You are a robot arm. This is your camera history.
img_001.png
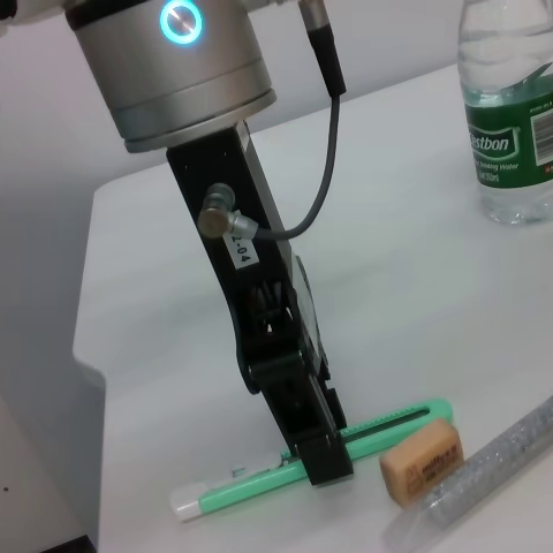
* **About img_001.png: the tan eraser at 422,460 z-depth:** 27 cm.
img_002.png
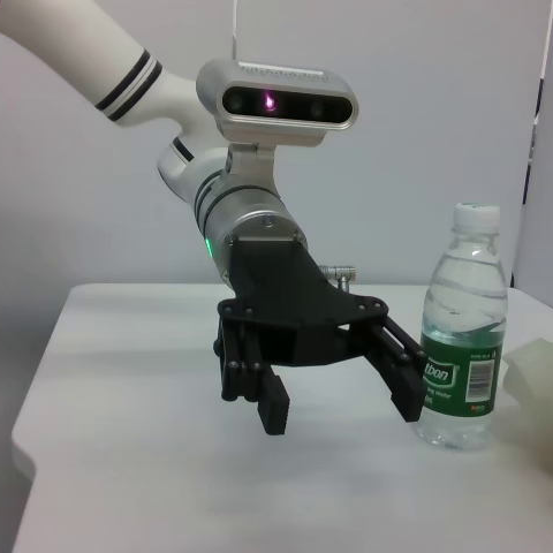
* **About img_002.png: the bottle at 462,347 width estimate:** 6 cm.
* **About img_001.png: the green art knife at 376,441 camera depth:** 31 cm.
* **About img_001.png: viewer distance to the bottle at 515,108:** 41 cm.
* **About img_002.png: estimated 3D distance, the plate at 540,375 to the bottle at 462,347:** 12 cm.
